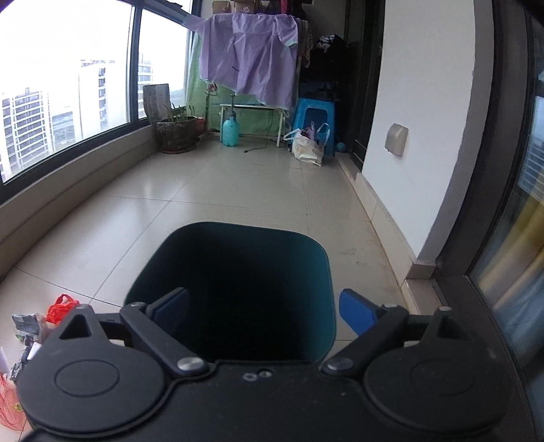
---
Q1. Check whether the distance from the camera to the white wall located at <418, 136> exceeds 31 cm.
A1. Yes

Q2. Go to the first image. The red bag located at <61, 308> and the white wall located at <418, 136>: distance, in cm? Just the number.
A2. 107.7

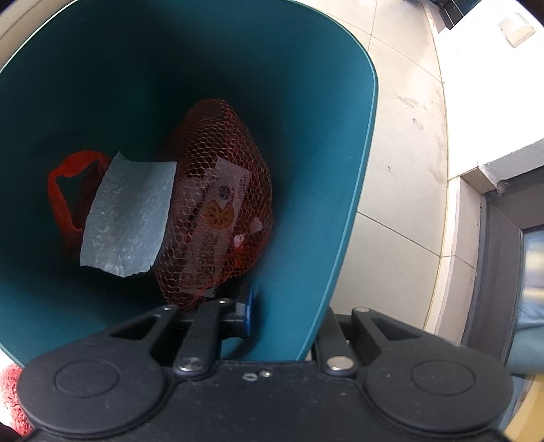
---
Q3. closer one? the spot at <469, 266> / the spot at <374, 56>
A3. spot at <469, 266>

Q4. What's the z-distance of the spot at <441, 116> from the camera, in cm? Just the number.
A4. 51.3

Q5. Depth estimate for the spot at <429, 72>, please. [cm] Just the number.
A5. 54.7

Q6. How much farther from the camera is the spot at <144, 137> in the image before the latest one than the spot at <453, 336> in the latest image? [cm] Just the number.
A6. 109.1

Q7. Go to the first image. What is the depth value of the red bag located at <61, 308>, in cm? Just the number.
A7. 43.3

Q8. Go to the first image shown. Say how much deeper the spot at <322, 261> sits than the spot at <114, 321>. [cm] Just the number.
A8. 22.2

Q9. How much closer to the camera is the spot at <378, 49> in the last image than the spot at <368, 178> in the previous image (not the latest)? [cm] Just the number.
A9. 58.6

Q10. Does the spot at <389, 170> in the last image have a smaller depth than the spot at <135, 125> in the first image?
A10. Yes

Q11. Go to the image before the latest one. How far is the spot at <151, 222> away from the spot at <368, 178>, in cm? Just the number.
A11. 95.0

